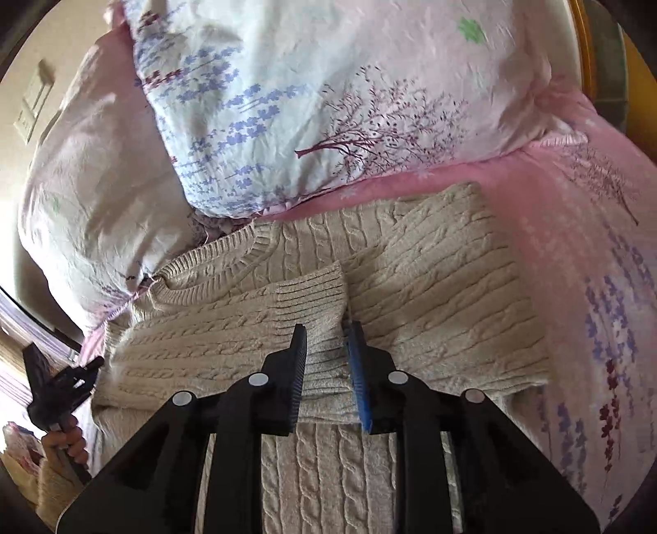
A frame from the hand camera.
<question>What's the camera depth reading for the tree at (356, 142)?</question>
<answer>~18.4 cm</answer>
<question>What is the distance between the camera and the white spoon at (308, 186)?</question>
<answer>I don't see the white spoon anywhere in the frame.</answer>
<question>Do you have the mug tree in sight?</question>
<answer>No</answer>
<question>Is the camera more than 20 cm away from the ribbed cuff at (310, 304)?</question>
<answer>No</answer>
